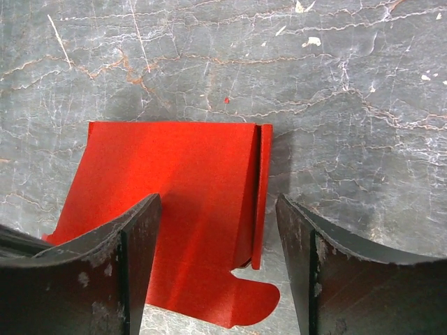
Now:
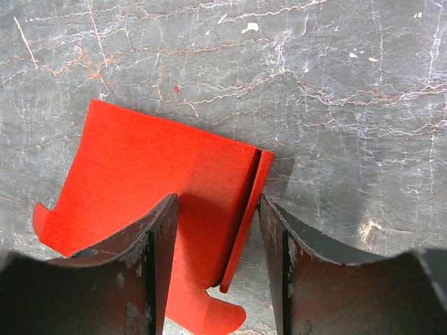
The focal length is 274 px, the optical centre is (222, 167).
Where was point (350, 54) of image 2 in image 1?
[423, 76]
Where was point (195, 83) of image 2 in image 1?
[249, 95]
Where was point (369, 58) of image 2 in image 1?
[444, 82]
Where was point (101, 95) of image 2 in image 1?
[142, 101]
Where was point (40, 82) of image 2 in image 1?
[74, 83]
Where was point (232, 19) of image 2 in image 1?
[291, 31]
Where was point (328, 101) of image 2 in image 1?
[396, 123]
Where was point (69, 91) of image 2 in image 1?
[106, 94]
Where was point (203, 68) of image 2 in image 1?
[258, 81]
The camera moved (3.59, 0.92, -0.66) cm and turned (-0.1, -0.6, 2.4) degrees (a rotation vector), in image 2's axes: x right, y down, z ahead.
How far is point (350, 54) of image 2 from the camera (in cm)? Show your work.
Match in image 1: (423, 76)
Lens distortion: small
Without the rotation = (423, 76) rotated by (0.1, 0.6, -2.4) degrees = (424, 66)
Shift in x = 424 - 350 = 74 px
Pixels from centre = 424 - 222 = 202 px
Depth = (focal length * move right - pixels from centre * move ahead) / shift = (274 * 3.59 - 202 * (-0.66)) / 74 = (983.66 - (-133.32)) / 74 = 1116.98 / 74 = 15.1 cm
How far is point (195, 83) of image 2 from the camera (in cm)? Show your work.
Match in image 1: (249, 95)
Lens distortion: small
Without the rotation = (249, 95) rotated by (0.1, 0.6, -2.4) degrees = (249, 93)
Shift in x = 249 - 195 = 54 px
Pixels from centre = 249 - 222 = 27 px
Depth = (focal length * move right - pixels from centre * move ahead) / shift = (274 * 3.59 - 27 * (-0.66)) / 54 = (983.66 - (-17.82)) / 54 = 1001.48 / 54 = 18.5 cm
